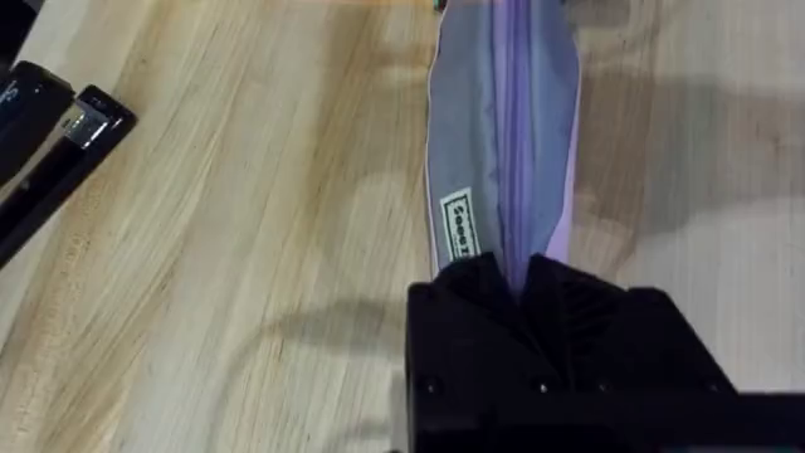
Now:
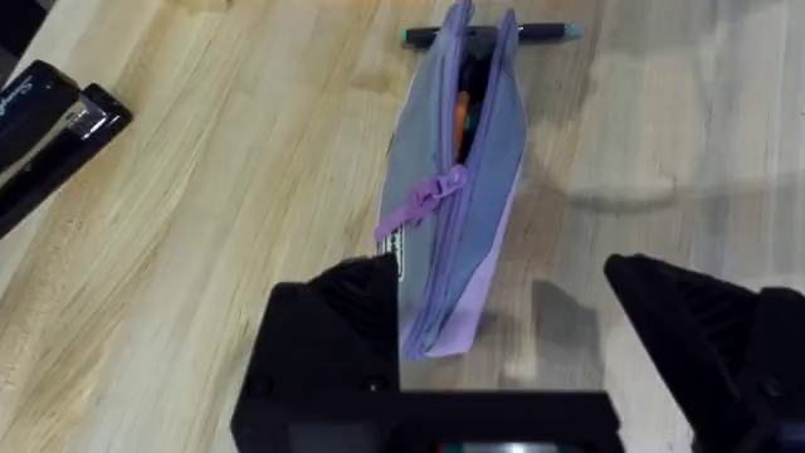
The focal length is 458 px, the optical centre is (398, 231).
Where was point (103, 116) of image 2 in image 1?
[104, 121]
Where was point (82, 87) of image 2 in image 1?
[77, 90]
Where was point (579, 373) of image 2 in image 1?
hidden
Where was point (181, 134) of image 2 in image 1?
[192, 133]
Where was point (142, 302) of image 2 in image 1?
[162, 328]
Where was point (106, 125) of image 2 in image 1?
[108, 130]
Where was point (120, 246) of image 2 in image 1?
[133, 265]
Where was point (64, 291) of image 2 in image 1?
[76, 321]
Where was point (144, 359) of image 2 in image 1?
[168, 394]
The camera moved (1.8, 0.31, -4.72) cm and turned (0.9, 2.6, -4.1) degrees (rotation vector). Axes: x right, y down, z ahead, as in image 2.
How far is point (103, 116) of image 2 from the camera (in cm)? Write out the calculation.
Same point in image 1: (104, 121)
Lens distortion: small
With the camera's turn undone = (104, 121) rotated by (-0.9, -2.6, 4.1) degrees = (84, 103)
Shift in x = 84 − 103 = -19 px
Pixels from centre = 84 − 398 = -314 px
Depth = (focal length × move right − pixels from centre × move ahead) ÷ shift = (458 × 1.8 − (-314) × (-4.72)) ÷ (-19) = (824.4 − 1482.08) ÷ (-19) = -657.68 ÷ (-19) = 34.6 cm
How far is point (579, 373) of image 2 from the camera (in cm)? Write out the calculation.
Same point in image 1: hidden, so can't triangulate
Estimated depth ≈ 30.2 cm
